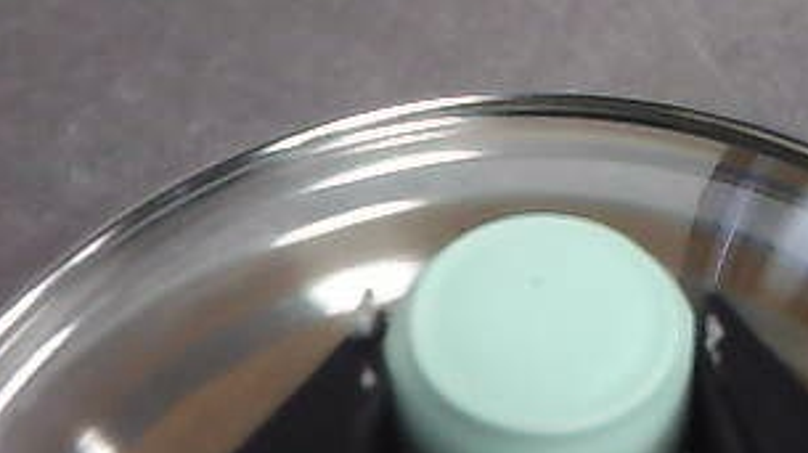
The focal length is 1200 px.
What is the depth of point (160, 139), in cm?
41.5
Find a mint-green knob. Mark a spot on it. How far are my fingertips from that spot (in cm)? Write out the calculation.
Where the fingertips would meet: at (554, 346), depth ≈ 12.3 cm
Mint-green knob: at (539, 345), depth ≈ 10.3 cm
Forward = object depth − fingertip depth = 10.3 − 12.3 = -2.0 cm
Right of the fingertips ≈ -0.1 cm
Down from the fingertips ≈ -0.5 cm
Straight-line distance = √(forward² + right² + down²) = √((-2.0)² + (-0.1)² + (-0.5)²) = 2.1 cm
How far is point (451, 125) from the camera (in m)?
0.178
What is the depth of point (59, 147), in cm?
41.1
